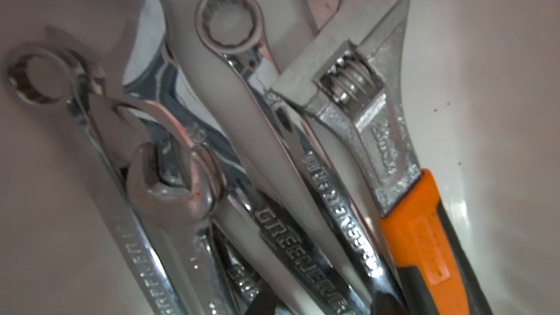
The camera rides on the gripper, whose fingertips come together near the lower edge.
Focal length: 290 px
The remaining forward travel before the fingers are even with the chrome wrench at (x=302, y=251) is 0.018 meters.
